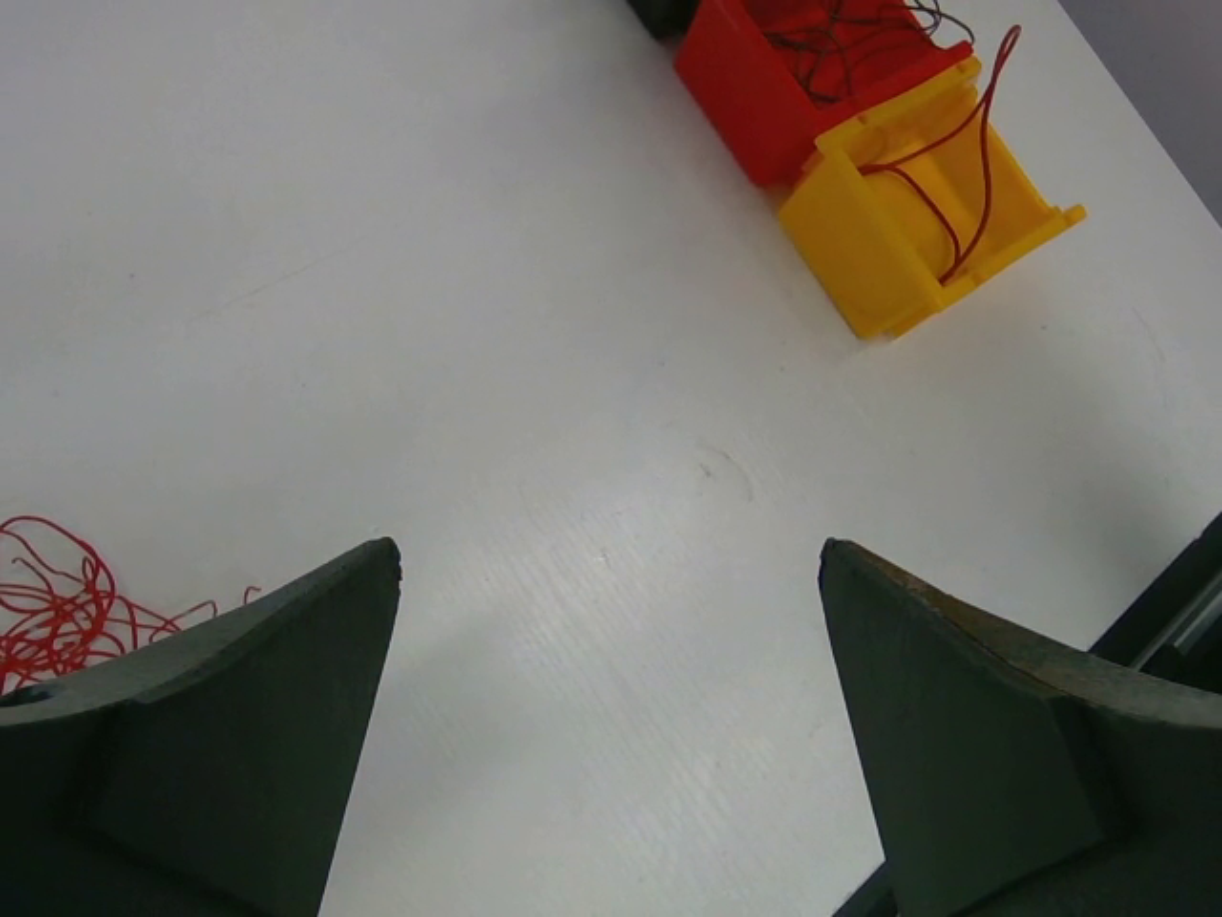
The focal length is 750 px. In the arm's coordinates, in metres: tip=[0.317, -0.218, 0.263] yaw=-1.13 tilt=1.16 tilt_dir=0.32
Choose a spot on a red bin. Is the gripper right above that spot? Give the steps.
Red bin: pixel (739, 67)
Going straight down, the gripper lands at: (485, 623)
Offset right in the image ~ 0.127 m
Offset up in the image ~ 0.313 m
Image right, in the arm's axes = (cos(yaw), sin(yaw)) = (cos(-1.13), sin(-1.13)) = (0.427, -0.904)
Image up, in the arm's axes = (-sin(yaw), cos(yaw)) = (0.904, 0.427)
Move = offset right * image right + offset up * image up = 0.127 * (0.427, -0.904) + 0.313 * (0.904, 0.427) = (0.337, 0.019) m
Target = tip + move = (0.317, -0.218) + (0.337, 0.019) = (0.654, -0.199) m
Length of the move = sqrt(0.337**2 + 0.019**2) = 0.338 m
Lined up (within 0.02 m)? 0.338 >= 0.02, so no
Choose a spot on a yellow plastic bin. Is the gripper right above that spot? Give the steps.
Yellow plastic bin: pixel (871, 239)
Going straight down, the gripper lands at: (485, 623)
Offset right in the image ~ 0.198 m
Offset up in the image ~ 0.209 m
Image right, in the arm's axes = (cos(yaw), sin(yaw)) = (cos(-1.13), sin(-1.13)) = (0.427, -0.904)
Image up, in the arm's axes = (-sin(yaw), cos(yaw)) = (0.904, 0.427)
Move = offset right * image right + offset up * image up = 0.198 * (0.427, -0.904) + 0.209 * (0.904, 0.427) = (0.273, -0.090) m
Target = tip + move = (0.317, -0.218) + (0.273, -0.090) = (0.590, -0.308) m
Length of the move = sqrt(0.273**2 + (-0.090)**2) = 0.287 m
Lined up (within 0.02 m)? 0.287 >= 0.02, so no
